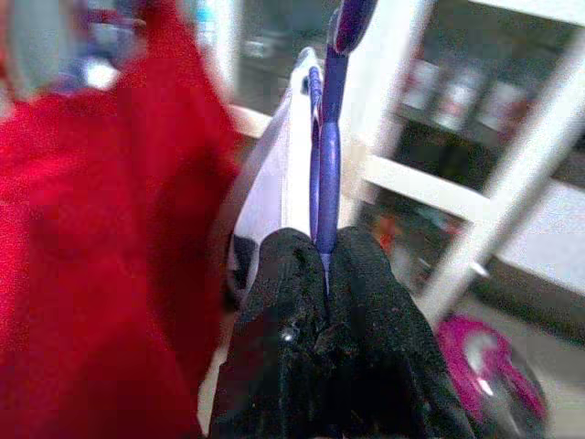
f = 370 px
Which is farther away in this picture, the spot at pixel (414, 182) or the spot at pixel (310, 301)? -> spot at pixel (414, 182)
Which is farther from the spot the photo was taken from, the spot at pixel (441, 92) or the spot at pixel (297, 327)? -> spot at pixel (441, 92)
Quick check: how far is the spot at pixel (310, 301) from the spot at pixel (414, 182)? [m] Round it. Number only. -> 0.71
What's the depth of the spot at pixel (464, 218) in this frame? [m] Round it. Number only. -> 0.73
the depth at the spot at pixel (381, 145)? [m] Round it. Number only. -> 0.74
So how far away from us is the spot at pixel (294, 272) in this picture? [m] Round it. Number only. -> 0.07
